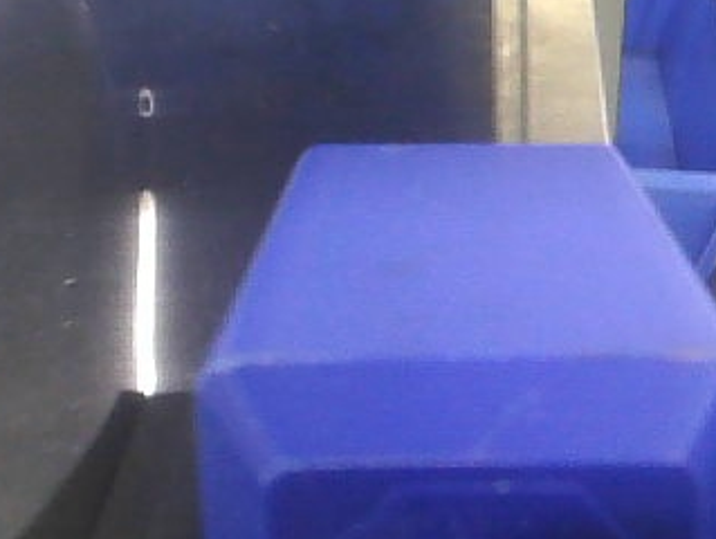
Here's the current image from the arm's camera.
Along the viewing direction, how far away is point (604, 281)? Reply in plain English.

It's 93 millimetres away.

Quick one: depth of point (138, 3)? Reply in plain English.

Close to 456 millimetres.

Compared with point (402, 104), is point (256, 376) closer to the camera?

yes

